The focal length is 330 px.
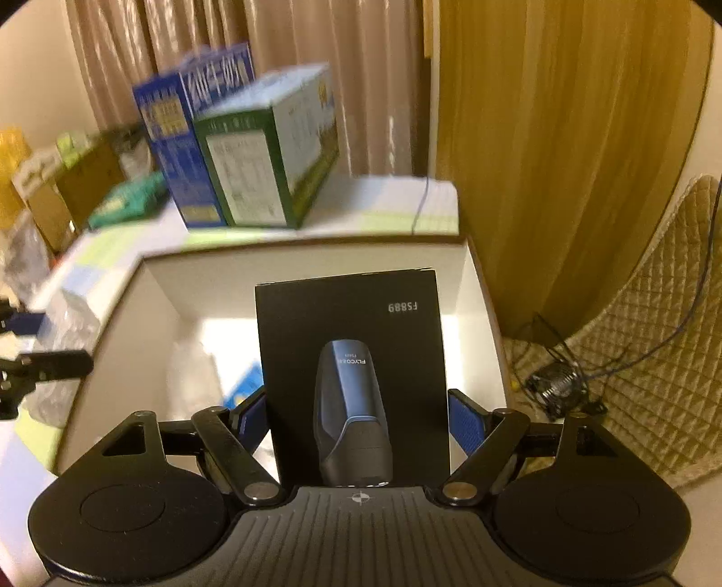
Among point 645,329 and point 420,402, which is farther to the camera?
point 645,329

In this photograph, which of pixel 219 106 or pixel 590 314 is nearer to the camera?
pixel 219 106

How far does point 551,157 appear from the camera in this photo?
0.459 metres

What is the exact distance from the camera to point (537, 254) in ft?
2.030

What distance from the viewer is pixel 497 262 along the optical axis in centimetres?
65.5

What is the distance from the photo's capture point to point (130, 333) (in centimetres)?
28.7

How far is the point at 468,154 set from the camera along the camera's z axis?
19.52 inches

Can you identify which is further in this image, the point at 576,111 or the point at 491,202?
the point at 491,202

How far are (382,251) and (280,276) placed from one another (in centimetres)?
10.4

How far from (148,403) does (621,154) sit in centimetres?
78.8

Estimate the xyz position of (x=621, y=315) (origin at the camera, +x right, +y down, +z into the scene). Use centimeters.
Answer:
(52.0, 0.5, 52.3)

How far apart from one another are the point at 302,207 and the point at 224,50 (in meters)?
0.304

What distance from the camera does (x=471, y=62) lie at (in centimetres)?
37.5

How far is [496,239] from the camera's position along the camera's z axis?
615 millimetres

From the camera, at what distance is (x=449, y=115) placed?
1.485 feet

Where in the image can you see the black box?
(352,375)

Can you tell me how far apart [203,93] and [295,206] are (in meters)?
0.223

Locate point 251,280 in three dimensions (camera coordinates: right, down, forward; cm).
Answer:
(-10.8, -3.3, 33.0)
